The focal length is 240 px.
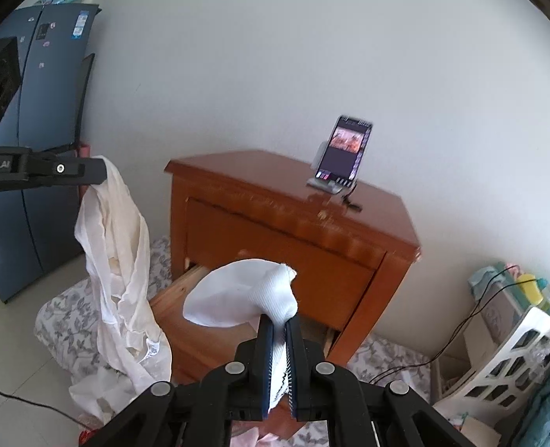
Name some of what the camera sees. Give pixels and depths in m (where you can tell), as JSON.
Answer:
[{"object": "stand", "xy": [325, 185], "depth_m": 0.446}, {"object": "cream-white undergarment", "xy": [118, 279]}, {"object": "brown wooden nightstand", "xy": [291, 232], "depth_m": 0.401}, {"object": "blue fridge", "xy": [44, 138]}, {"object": "white slotted basket", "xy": [506, 361]}]

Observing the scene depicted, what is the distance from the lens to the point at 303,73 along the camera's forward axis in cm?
63.5

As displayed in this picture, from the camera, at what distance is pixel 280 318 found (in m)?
0.104

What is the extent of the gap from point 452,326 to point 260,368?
90.9 cm

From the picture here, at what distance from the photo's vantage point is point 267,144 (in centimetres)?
75.1

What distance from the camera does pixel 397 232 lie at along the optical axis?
333 mm

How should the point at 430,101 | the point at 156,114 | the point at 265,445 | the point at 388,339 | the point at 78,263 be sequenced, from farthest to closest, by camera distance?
the point at 78,263 > the point at 156,114 > the point at 388,339 > the point at 430,101 > the point at 265,445

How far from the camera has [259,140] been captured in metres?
0.759

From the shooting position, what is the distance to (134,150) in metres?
1.025

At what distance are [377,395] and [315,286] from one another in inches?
14.19

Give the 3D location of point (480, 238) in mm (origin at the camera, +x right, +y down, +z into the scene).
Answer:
(633, 18, 542)

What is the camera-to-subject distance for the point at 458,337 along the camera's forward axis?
1.963ft

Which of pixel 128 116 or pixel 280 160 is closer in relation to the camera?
pixel 280 160

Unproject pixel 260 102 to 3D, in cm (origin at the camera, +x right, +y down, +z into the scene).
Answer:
(-4.5, -39.8, 71.7)

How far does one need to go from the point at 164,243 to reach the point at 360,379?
2.882 feet

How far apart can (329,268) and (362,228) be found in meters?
0.099

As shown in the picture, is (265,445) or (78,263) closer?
(265,445)

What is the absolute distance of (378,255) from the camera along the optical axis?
34.6 cm
